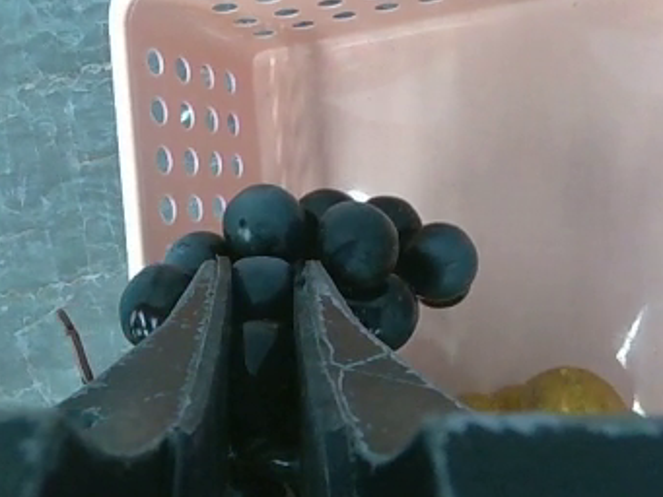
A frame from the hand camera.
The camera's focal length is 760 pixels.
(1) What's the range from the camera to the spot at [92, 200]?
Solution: 31.2 cm.
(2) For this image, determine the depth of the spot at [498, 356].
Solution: 26.3 cm.
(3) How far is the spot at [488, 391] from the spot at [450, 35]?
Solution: 12.2 cm.
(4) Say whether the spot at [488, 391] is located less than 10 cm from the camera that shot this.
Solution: No.
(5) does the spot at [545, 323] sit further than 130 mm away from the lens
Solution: Yes.
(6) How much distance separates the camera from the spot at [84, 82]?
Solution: 31.0 cm.
